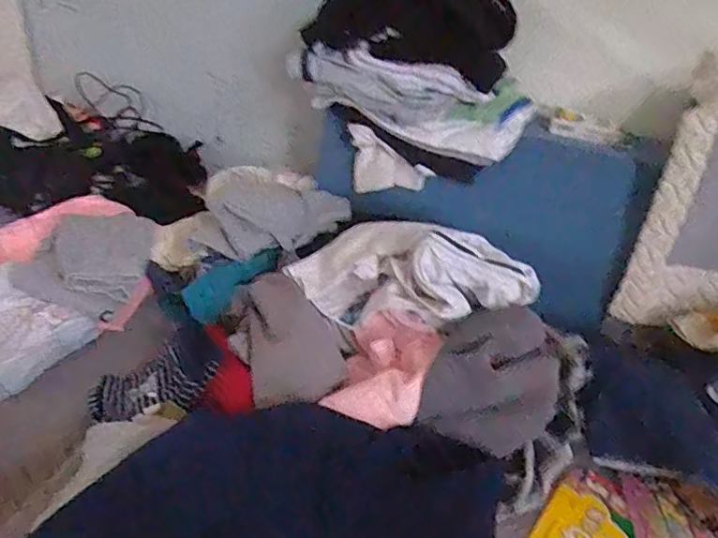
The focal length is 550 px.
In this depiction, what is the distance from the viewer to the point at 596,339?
868mm

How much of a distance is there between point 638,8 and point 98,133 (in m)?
1.18

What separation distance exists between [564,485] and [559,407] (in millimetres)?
103

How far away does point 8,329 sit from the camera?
854mm

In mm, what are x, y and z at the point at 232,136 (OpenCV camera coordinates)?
(-318, -334, 1398)

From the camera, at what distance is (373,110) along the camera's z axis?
0.90m

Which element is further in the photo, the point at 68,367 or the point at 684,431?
the point at 68,367

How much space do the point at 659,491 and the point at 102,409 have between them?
2.409 ft

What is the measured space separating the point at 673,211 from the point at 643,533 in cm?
41.5

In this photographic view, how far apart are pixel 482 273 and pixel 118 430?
47.8 centimetres

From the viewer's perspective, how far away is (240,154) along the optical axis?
1.43m

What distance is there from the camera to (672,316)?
0.82 m

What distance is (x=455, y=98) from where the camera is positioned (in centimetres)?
87.7

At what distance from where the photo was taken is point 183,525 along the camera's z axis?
1.787ft

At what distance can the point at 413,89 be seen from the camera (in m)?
0.88

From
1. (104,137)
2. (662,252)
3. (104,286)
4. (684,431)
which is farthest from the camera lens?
(104,137)

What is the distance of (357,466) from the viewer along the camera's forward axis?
604 millimetres

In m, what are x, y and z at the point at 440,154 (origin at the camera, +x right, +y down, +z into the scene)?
(0.134, -0.189, 0.914)

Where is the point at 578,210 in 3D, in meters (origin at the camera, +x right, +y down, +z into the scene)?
(0.358, -0.095, 0.904)

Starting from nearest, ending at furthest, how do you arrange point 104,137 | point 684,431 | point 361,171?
point 684,431 → point 361,171 → point 104,137

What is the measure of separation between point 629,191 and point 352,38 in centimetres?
49.3

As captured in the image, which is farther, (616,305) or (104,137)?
(104,137)
